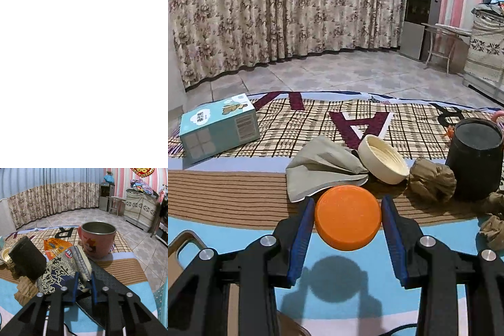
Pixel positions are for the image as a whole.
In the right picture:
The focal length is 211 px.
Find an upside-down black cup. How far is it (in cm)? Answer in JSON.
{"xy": [476, 162], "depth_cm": 17.2}
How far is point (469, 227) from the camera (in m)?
0.180
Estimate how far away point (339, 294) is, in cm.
13.2
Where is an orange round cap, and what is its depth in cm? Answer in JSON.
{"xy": [348, 223], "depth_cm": 11.1}
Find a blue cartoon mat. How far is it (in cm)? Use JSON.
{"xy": [177, 219], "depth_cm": 15.8}
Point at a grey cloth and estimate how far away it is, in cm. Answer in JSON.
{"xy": [319, 165], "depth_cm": 21.0}
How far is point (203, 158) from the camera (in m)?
0.229
